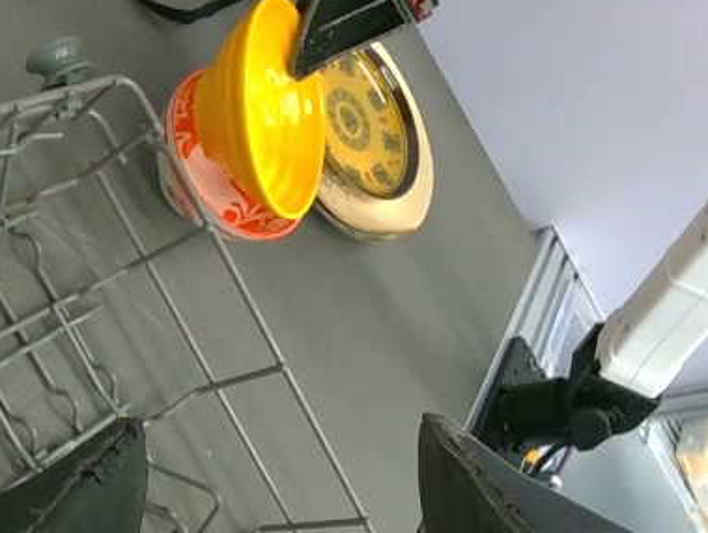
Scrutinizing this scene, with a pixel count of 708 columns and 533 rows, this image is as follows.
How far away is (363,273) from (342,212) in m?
0.074

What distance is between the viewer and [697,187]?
0.878 metres

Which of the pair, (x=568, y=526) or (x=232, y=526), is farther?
(x=232, y=526)

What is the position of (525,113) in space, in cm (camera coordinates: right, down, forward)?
(19.5, -17.4, 88.6)

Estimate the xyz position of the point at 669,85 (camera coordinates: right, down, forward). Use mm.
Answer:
(327, -187, 821)

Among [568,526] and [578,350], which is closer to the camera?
[568,526]

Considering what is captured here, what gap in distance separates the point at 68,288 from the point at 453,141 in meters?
0.525

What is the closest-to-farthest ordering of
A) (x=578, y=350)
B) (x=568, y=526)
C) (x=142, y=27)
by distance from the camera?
(x=568, y=526) → (x=142, y=27) → (x=578, y=350)

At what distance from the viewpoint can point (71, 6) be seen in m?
0.466

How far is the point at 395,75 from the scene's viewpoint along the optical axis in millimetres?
690

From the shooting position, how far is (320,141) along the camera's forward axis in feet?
1.614

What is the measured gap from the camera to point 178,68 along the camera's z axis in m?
0.525

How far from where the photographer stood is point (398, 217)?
0.623 metres

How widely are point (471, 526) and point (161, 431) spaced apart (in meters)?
0.350

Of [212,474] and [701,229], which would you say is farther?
[701,229]

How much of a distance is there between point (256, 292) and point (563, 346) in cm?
49.6

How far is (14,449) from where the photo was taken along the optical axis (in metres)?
0.346

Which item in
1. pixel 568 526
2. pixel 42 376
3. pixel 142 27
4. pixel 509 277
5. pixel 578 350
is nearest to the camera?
pixel 568 526

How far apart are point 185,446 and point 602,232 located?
67.5cm

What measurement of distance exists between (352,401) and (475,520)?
473mm

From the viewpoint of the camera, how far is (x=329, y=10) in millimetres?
449

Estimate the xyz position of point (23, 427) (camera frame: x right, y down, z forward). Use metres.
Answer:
(-0.171, 0.082, 0.355)

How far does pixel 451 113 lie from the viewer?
845 mm
